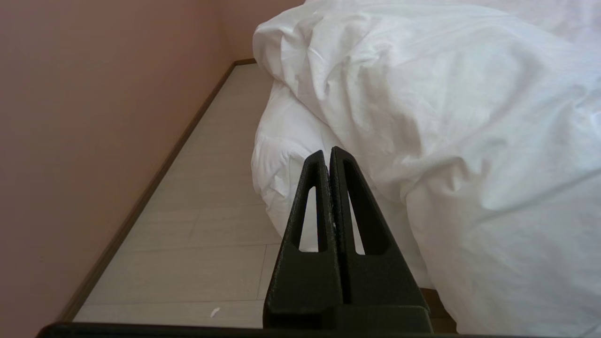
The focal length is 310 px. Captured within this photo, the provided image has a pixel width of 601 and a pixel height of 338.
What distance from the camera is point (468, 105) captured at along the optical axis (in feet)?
0.920

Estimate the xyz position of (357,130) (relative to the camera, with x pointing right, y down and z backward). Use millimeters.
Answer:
(67, -52, -375)

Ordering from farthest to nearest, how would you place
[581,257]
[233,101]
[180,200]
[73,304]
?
[233,101]
[180,200]
[73,304]
[581,257]

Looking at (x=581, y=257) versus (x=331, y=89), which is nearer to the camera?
(x=581, y=257)

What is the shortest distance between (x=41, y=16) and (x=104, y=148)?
0.452 meters

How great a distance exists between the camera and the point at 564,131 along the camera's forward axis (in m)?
0.232

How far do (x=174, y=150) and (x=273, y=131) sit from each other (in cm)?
130.5

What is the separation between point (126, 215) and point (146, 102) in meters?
0.550

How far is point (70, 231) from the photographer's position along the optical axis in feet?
3.145

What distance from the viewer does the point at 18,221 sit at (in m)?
0.812

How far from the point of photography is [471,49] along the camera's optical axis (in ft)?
1.039

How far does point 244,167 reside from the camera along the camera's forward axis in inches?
54.92

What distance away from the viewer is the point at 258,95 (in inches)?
78.23

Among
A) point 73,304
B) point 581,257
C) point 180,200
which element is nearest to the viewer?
point 581,257

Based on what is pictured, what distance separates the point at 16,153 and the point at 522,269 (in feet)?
3.750

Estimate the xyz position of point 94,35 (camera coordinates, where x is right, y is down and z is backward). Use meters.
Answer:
(-0.804, -0.524, -1.156)

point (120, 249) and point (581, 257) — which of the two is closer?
point (581, 257)

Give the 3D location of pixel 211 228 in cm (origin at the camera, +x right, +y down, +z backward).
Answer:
(-34.4, 21.3, -113.9)

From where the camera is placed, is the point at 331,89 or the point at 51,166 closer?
the point at 331,89

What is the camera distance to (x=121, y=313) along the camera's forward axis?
92.2 centimetres

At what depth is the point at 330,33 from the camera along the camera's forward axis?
17.19 inches

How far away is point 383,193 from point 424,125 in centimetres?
9.9

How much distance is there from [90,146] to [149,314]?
2.046 ft
